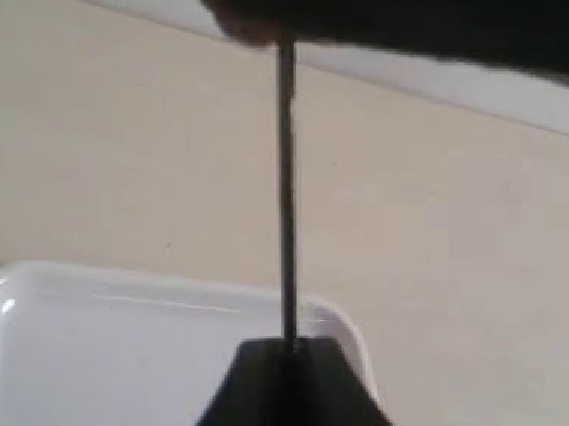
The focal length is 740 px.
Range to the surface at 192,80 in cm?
46
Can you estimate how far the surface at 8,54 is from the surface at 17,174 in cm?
8
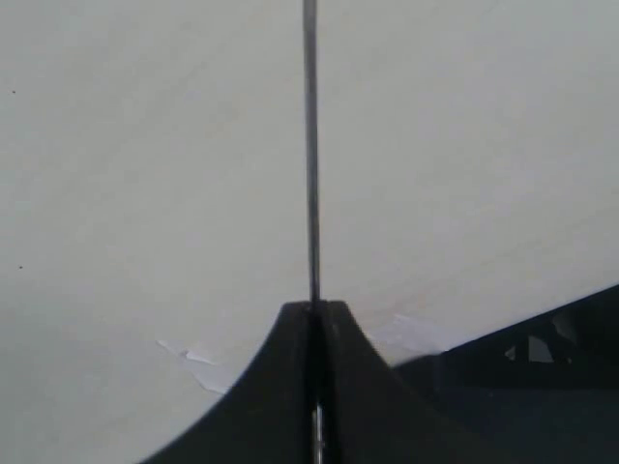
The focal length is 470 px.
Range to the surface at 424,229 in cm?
23
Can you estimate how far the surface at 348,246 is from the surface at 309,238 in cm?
2
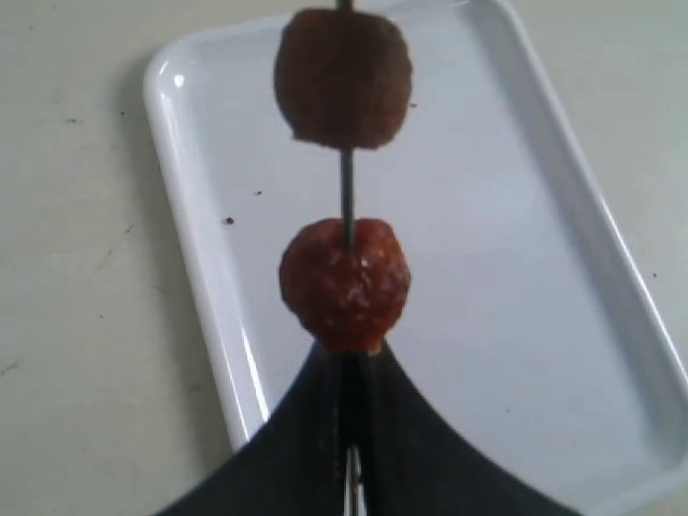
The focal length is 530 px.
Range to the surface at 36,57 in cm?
25
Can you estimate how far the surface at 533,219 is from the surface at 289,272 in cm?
19
